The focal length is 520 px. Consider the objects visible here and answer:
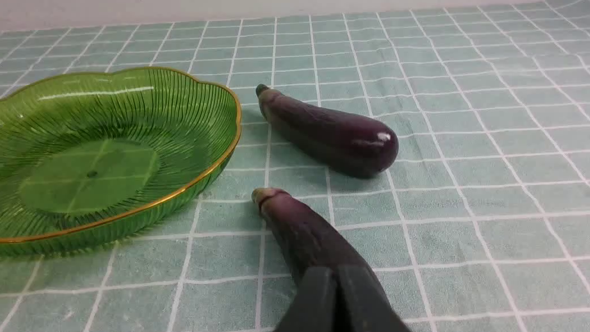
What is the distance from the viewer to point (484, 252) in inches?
12.92

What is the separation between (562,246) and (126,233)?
0.283m

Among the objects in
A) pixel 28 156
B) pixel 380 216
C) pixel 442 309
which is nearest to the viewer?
pixel 442 309

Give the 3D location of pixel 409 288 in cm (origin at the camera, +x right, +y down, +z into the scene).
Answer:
(6.9, 7.4, 30.7)

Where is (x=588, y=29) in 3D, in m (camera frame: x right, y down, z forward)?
(0.364, -0.170, 0.632)

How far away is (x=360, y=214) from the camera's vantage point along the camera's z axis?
0.368m

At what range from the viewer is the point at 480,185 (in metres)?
0.388

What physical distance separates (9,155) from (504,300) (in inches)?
15.92

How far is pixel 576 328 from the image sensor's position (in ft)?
0.903

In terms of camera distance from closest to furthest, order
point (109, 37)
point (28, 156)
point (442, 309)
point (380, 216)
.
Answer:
point (442, 309) → point (380, 216) → point (28, 156) → point (109, 37)

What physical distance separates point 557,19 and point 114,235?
24.28 inches

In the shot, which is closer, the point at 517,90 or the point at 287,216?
the point at 287,216

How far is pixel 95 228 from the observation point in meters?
0.317

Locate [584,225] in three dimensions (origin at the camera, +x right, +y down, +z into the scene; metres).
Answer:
(0.196, 0.040, 0.344)

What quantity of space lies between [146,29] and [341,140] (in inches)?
18.10

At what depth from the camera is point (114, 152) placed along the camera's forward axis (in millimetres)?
458

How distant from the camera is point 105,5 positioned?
75.2 centimetres

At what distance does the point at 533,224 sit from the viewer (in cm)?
34.7

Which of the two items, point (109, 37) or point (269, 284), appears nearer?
point (269, 284)

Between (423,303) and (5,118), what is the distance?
0.388 metres

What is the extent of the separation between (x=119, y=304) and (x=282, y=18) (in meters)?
0.530

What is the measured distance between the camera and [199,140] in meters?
0.456

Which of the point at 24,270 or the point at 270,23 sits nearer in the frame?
the point at 24,270
